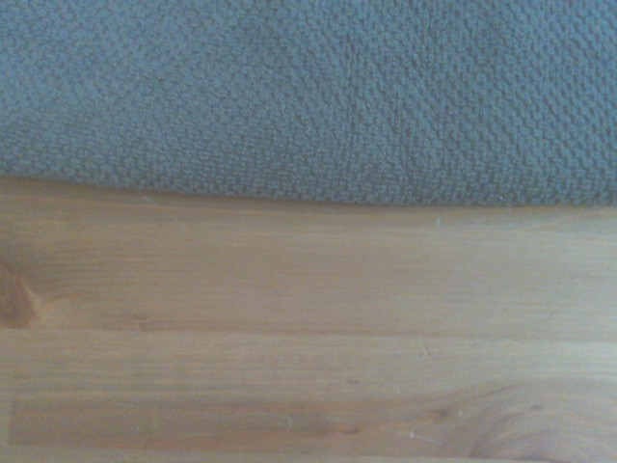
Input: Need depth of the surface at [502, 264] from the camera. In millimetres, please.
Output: 246 mm
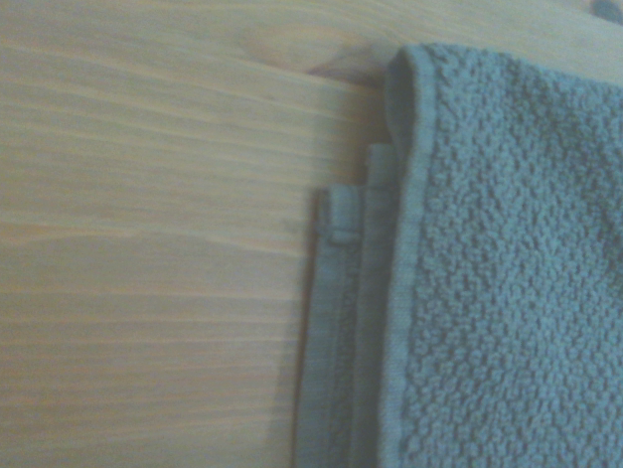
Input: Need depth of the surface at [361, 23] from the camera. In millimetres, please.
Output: 181 mm
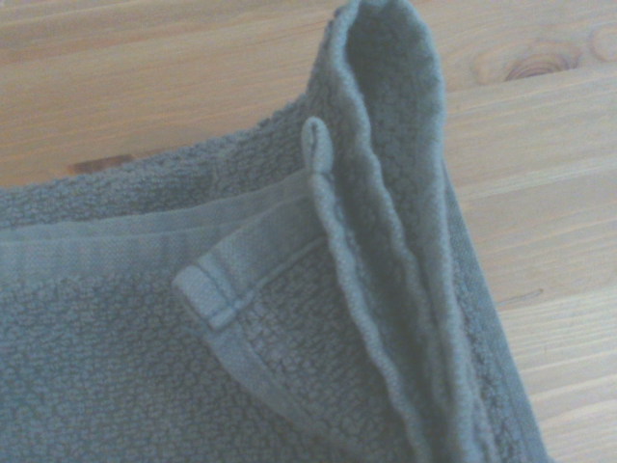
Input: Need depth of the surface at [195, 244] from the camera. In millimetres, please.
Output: 209 mm
